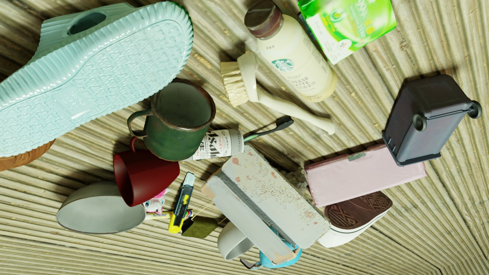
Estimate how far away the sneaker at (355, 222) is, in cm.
79.8
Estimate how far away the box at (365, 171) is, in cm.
75.4
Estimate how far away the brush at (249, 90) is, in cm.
52.4
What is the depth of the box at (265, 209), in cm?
64.3
